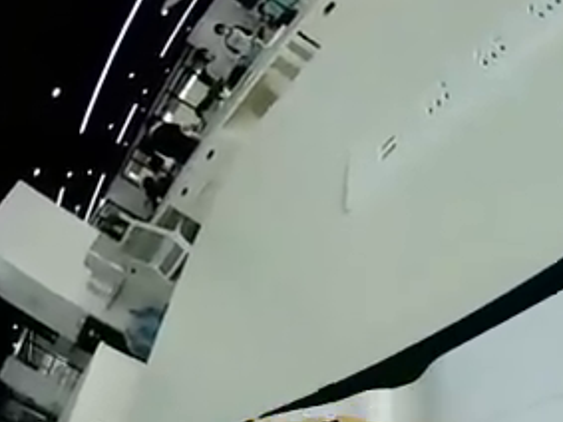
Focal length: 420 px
Q: What is the distance between the camera and the surface at [502, 215]? Roughly is fine. Tell me briefly.
A: That's 13 cm.
Q: Work out how much farther the surface at [106, 287] lies from the camera than the surface at [273, 210] does. Roughly is fine. Tell me briefly.
A: Depth difference is 331 cm.
Q: Which is nearer in depth, the surface at [267, 407] or the surface at [522, 176]? Tell me briefly.
A: The surface at [522, 176] sits closer.
Q: Camera distance of the surface at [323, 68]? Roughly is fine. Tell me briefly.
A: Looks like 61 cm.
Q: From where this photo was taken, how far away is the surface at [191, 263]? Roughly is fine. Tell me briefly.
A: Close to 65 cm.
